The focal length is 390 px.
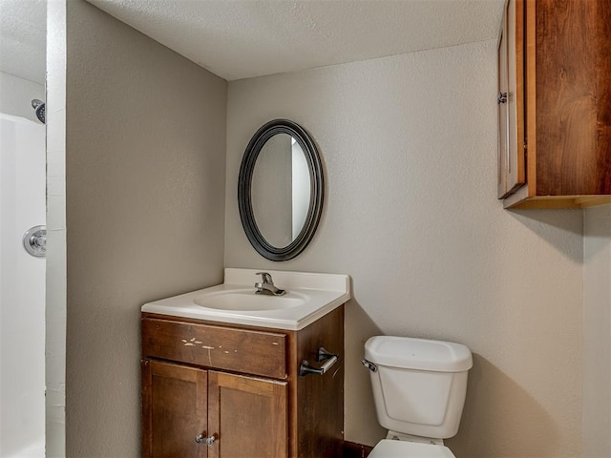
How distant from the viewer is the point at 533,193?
105 centimetres

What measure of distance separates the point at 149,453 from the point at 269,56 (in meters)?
1.85

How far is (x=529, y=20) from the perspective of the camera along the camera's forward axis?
3.52ft

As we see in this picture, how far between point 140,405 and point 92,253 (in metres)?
0.70

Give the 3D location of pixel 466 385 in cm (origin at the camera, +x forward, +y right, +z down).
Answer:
(161, 66, 64)

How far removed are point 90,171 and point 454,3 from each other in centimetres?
148

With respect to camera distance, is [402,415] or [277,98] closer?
[402,415]

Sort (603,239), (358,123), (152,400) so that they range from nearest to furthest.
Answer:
1. (603,239)
2. (152,400)
3. (358,123)

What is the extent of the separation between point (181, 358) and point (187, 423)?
254mm

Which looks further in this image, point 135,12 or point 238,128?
point 238,128

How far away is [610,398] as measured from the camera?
1.26 meters

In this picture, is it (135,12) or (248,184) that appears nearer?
(135,12)

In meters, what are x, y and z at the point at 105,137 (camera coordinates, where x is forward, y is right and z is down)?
(1.49, -0.76, -0.35)

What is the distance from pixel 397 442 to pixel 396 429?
0.12 metres

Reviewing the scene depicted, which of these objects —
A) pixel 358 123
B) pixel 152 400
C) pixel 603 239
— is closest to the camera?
pixel 603 239

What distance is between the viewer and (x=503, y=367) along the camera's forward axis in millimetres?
1701

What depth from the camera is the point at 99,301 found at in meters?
1.47

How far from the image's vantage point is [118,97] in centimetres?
154

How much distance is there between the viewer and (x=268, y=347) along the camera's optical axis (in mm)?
1406

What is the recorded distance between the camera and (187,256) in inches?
76.0

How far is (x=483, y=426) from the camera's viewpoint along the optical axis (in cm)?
173

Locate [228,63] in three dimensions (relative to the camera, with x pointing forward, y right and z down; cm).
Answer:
(198, -39, -84)

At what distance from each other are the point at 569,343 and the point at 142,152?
195 centimetres
